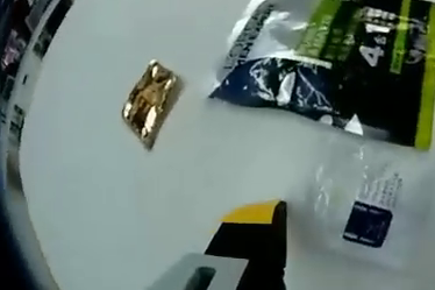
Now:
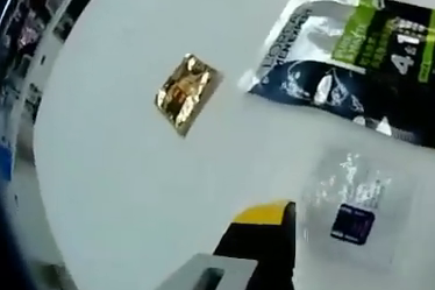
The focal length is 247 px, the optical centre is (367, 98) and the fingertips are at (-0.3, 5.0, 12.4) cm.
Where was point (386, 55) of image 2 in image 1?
[354, 46]
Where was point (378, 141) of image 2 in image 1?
[351, 141]
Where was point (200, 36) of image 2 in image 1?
[164, 42]
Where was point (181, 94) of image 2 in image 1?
[145, 104]
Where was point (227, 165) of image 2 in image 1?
[192, 177]
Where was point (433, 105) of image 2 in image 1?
[408, 98]
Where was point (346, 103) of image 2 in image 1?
[311, 101]
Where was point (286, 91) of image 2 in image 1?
[248, 92]
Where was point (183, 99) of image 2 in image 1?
[147, 109]
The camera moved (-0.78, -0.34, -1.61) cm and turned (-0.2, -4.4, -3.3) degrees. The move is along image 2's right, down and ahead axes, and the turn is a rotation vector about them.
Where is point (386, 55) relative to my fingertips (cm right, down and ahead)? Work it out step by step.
Same point in image 1: (354, 46)
Lens distortion: small
Without the rotation = (354, 46) rotated by (0.2, 4.4, 3.3) degrees = (376, 45)
Shift in x = 376 - 386 = -10 px
Pixels from centre = 376 - 367 = 9 px
Depth = (focal length × move right - pixels from centre × move ahead) / shift = (247 × (-0.78) - 9 × (-1.61)) / (-10) = (-192.66 - (-14.49)) / (-10) = -178.17 / (-10) = 17.8 cm
Right of the camera = (x - centre x) × depth / focal length = (386 - 367) × 17.8 / 247 = 1.4 cm
Down from the camera = (y - centre y) × depth / focal length = (55 - 98) × 17.8 / 247 = -3.1 cm
Offset = (right, down, depth) - fingertips = (1.4, -3.1, 17.8) - (-0.3, 5.0, 12.4) = (1.7, -8.1, 5.4) cm
Is that point where the fingertips would close? no
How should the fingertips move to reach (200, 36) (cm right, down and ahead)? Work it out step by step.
Same point in image 1: (164, 42)
Lens distortion: too large to triangulate
Estimated depth ≈ 20.2 cm
Right of the camera ≈ -17.0 cm
Down from the camera ≈ -6.2 cm
Offset = (right, down, depth) - fingertips = (-17.0, -6.2, 20.2) - (-0.3, 5.0, 12.4) = (-16.7, -11.2, 7.8) cm
Is that point where the fingertips would close? no
